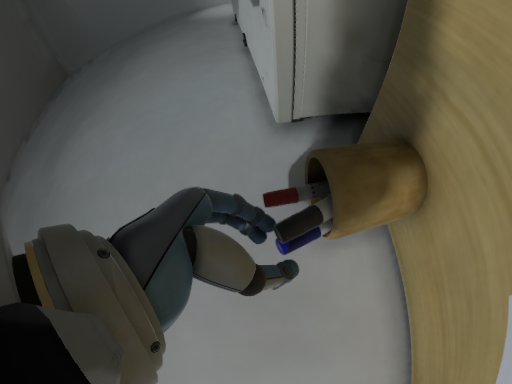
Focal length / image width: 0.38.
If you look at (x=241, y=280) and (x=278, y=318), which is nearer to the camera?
(x=241, y=280)

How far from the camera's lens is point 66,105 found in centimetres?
61.3

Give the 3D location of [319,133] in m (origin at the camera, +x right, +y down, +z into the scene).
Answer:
(0.106, -0.098, 0.301)

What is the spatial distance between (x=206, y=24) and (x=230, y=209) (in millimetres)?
1093

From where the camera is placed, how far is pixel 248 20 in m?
0.290

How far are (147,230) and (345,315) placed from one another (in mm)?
232

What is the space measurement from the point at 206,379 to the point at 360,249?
0.263 metres

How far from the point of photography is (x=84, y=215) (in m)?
0.282

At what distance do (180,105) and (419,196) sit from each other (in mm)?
447

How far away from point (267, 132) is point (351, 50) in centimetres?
18.6

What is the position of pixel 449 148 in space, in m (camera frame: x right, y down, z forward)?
(0.157, -0.035, 0.097)

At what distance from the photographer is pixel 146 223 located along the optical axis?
2.60 inches

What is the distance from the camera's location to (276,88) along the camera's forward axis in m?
0.225

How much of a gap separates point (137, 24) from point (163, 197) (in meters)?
1.880

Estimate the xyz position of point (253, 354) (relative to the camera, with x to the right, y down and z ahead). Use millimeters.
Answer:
(-3, 193, 172)

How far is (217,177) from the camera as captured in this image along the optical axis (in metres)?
0.282

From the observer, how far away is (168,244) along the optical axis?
64 mm

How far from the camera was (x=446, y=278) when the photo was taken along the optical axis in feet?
0.342

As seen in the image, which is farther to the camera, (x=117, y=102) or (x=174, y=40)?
(x=174, y=40)

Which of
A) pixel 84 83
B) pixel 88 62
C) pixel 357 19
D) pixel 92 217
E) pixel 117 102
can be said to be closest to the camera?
pixel 357 19

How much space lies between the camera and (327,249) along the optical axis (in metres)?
0.221

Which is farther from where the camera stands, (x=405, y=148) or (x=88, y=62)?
(x=88, y=62)

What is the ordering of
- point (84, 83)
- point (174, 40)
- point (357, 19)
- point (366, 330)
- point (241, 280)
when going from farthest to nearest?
point (84, 83) > point (174, 40) > point (366, 330) > point (357, 19) > point (241, 280)
